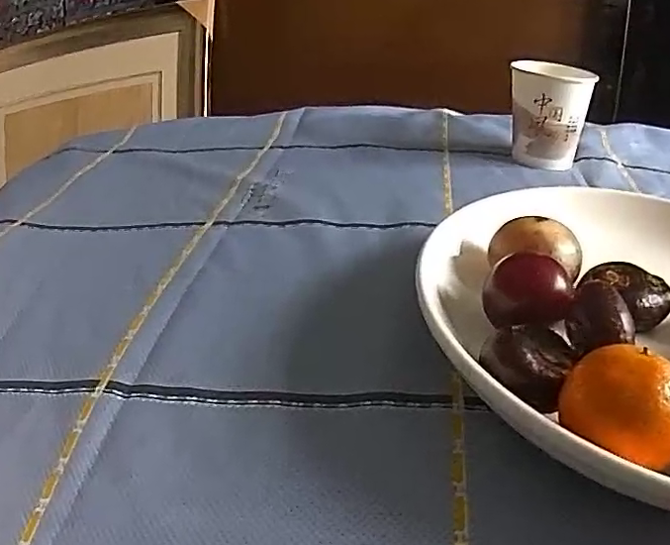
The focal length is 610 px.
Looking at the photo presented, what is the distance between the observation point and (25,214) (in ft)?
1.447

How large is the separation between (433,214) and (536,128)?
5.72 inches

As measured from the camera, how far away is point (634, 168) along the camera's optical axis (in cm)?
49.9

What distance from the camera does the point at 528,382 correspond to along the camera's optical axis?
202mm

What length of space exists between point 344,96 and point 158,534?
3.913ft

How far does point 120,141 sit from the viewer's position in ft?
1.941

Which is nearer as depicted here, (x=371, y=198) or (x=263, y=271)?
(x=263, y=271)

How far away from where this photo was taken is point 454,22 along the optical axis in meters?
1.205

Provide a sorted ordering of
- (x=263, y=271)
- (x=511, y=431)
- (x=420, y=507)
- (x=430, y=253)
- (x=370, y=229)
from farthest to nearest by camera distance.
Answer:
(x=370, y=229) → (x=263, y=271) → (x=430, y=253) → (x=511, y=431) → (x=420, y=507)

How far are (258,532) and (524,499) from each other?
0.303 ft

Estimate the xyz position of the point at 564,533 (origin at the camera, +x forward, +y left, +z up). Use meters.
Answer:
(0.178, -0.075, -0.085)

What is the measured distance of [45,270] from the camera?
0.362 m

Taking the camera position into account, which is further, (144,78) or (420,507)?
(144,78)

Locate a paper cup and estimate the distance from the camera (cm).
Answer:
[550,114], 46.2 cm

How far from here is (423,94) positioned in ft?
4.176

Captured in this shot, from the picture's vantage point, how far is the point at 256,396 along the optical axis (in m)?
0.249

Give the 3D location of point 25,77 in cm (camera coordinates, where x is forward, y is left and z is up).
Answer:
(123.8, 72.2, 48.2)

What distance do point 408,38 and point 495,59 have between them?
0.187 meters
